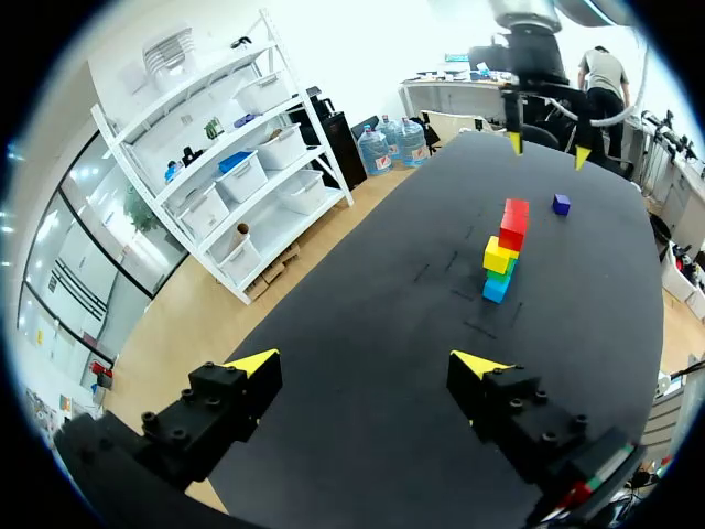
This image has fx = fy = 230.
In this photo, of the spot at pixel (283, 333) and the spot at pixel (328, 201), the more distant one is the spot at pixel (328, 201).
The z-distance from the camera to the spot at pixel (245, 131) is 1004 millimeters.
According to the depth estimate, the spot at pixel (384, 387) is 266 millimeters from the camera.
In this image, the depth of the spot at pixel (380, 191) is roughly 1794 millimeters.
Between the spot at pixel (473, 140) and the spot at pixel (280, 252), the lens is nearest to the spot at pixel (473, 140).
